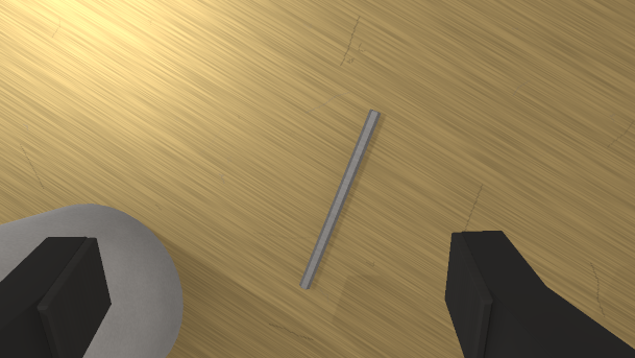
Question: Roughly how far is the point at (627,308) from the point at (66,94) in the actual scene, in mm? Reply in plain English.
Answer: Taking depth into account, the point at (627,308) and the point at (66,94) are 201 mm apart.

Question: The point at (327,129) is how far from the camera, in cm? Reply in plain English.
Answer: Seen from the camera, the point at (327,129) lies at a depth of 17.6 cm.

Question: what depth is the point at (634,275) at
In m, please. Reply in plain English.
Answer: Relative to the camera, the point at (634,275) sits at a depth of 0.166 m.

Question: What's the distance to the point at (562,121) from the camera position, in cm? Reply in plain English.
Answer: The distance between the lens and the point at (562,121) is 16.4 cm.

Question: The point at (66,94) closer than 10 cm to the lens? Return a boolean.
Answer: False

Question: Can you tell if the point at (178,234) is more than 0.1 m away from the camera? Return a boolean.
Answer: True

